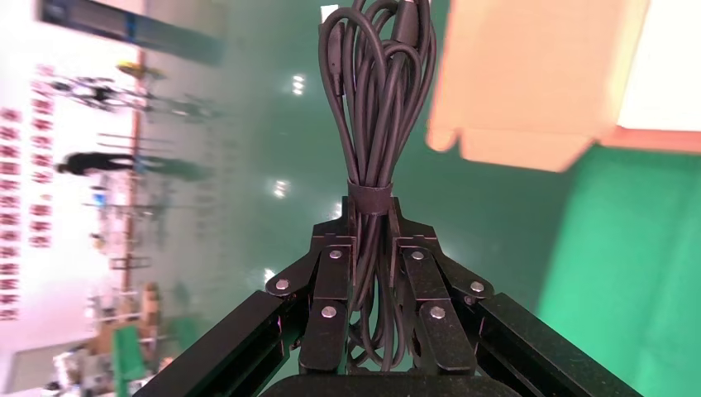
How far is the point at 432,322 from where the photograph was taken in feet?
0.295

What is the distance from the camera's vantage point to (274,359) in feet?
0.323

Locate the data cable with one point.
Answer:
(375, 99)
